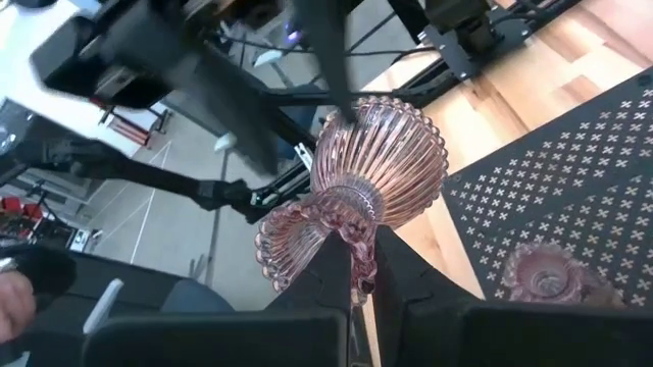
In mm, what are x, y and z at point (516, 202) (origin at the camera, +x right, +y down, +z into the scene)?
(179, 15, 303)

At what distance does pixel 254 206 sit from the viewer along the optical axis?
33.58 inches

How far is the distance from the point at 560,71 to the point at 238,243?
2305mm

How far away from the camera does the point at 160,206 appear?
160.47 inches

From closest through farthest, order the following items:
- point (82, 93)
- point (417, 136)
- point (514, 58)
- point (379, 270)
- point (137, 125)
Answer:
point (379, 270)
point (417, 136)
point (82, 93)
point (514, 58)
point (137, 125)

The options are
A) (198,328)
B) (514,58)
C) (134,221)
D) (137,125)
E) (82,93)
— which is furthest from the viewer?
(137,125)

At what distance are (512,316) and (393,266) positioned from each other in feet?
0.135

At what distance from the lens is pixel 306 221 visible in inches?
4.32

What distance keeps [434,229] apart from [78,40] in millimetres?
473

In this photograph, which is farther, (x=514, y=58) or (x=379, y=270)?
(x=514, y=58)

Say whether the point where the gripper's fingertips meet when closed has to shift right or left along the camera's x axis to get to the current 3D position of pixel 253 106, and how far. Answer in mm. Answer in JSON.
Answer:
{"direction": "left", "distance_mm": 42}

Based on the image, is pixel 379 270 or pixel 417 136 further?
pixel 417 136

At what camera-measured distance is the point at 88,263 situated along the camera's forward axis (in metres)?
1.976

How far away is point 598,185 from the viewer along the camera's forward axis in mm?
267

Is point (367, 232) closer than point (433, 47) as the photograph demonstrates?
Yes

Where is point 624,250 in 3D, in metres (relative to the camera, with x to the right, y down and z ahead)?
(0.220, 0.047, 0.238)

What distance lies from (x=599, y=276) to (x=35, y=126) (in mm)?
6466

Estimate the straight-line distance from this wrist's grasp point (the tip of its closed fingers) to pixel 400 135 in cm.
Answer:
4.8

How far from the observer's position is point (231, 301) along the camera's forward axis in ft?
7.139

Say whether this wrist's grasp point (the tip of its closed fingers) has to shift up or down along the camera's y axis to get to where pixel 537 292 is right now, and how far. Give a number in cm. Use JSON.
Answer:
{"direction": "down", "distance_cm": 4.5}

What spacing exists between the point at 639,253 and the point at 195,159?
3.817 meters

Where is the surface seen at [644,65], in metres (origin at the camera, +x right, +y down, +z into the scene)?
(0.405, -0.152, 0.413)

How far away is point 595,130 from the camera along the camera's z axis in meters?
0.287

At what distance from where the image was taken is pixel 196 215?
3241 mm

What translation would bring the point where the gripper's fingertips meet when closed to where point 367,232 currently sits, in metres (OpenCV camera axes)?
(0.003, -0.004, -0.010)

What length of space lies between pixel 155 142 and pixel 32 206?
196.1cm

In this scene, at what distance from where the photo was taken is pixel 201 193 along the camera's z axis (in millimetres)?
749
